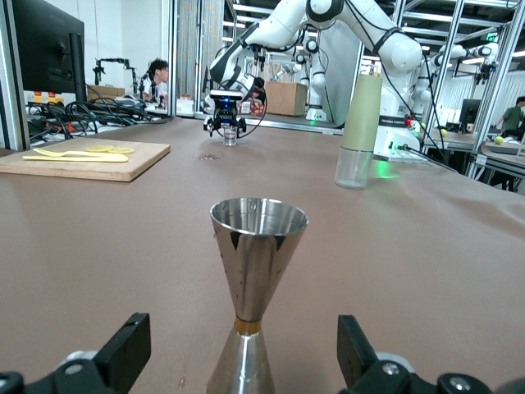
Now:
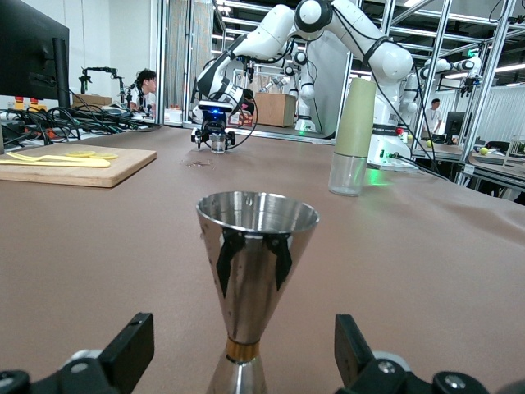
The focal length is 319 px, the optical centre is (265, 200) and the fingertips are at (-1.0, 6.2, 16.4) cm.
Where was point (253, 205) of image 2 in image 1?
[256, 209]
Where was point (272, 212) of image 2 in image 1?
[272, 214]
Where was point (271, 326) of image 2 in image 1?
[275, 310]
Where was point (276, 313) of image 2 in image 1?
[276, 298]
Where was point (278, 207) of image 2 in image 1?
[276, 210]
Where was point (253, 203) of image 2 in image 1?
[256, 207]
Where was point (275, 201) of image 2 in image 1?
[274, 206]
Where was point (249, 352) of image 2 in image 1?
[253, 328]
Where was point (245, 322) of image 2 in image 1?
[249, 303]
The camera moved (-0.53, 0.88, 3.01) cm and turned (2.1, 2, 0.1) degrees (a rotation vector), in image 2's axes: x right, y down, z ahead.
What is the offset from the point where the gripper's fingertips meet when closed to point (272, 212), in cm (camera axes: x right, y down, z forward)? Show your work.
Same point in image 1: (272, 214)
Lens distortion: small
Without the rotation = (272, 214) rotated by (-2.1, -2, -0.1) degrees = (261, 226)
Parallax in y = 226 - 212 = 14 px
Pixels from centre = 226 - 200 = 26 px
Depth = (focal length · move down - pixels from centre · move ahead) / parallax = (319 · 0.88 - 26 · 3.01) / 14 = (280.72 - 78.26) / 14 = 202.46 / 14 = 14.5 cm
Right of the camera = (x - centre x) · depth / focal length = (272 - 265) · 14.5 / 319 = 0.3 cm
Down from the camera = (y - centre y) · depth / focal length = (212 - 200) · 14.5 / 319 = 0.5 cm
From the fingertips = (right, down, depth) - fingertips = (0.3, 0.5, 14.5) - (-1.0, 6.2, 16.4) = (1.3, -5.7, -1.9) cm
Between the fingers? no
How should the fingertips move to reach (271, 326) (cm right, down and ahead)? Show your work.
Same point in image 1: (275, 310)
Lens distortion: small
Without the rotation = (275, 310) rotated by (-2.1, -2, -0.1) degrees = (264, 323)
Parallax in x = 264 - 271 = -7 px, too small to triangulate
Estimated depth ≈ 23.5 cm
Right of the camera = (x - centre x) · depth / focal length = (271 - 265) · 23.5 / 319 = 0.4 cm
Down from the camera = (y - centre y) · depth / focal length = (326 - 200) · 23.5 / 319 = 9.3 cm
From the fingertips = (right, down, depth) - fingertips = (0.4, 9.3, 23.5) - (-1.0, 6.2, 16.4) = (1.4, 3.1, 7.1) cm
Between the fingers? no
